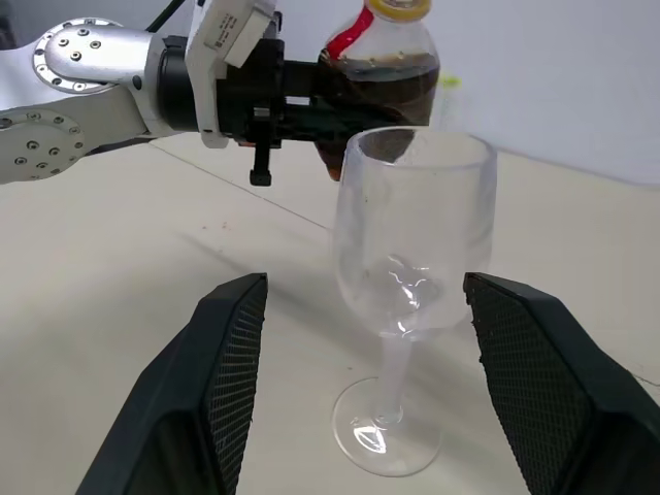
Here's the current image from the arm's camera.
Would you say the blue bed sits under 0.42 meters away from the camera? not in the image
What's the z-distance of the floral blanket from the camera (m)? can't see any floral blanket
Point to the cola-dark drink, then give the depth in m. [382, 92], 0.220 meters
